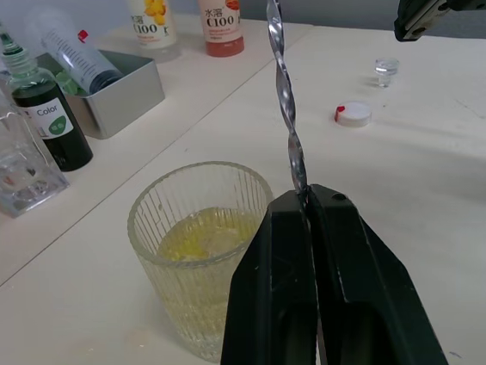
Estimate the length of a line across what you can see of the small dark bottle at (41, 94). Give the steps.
True size ≈ 3.7 cm
Edges: (20, 108), (57, 84)
Size in the image = √((57 - 20)² + (108 - 84)²) = 44 px
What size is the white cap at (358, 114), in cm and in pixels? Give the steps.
True size ≈ 3.9 cm
Edges: (335, 114), (371, 114)
Size in the image = 371 - 335 = 36 px
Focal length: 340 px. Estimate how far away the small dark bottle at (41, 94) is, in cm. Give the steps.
Depth = focal length × true size / size in the image = 340 × 3.7 / 44 = 28.6 cm
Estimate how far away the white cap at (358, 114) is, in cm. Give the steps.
Depth = focal length × true size / size in the image = 340 × 3.9 / 36 = 36.8 cm
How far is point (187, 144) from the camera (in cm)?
36.7
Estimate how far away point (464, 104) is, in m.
0.383
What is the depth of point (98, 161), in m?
0.356
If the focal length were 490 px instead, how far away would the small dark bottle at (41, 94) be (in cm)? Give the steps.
Depth = focal length × true size / size in the image = 490 × 3.7 / 44 = 41.2 cm
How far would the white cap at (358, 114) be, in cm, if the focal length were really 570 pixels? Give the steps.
Depth = focal length × true size / size in the image = 570 × 3.9 / 36 = 61.8 cm
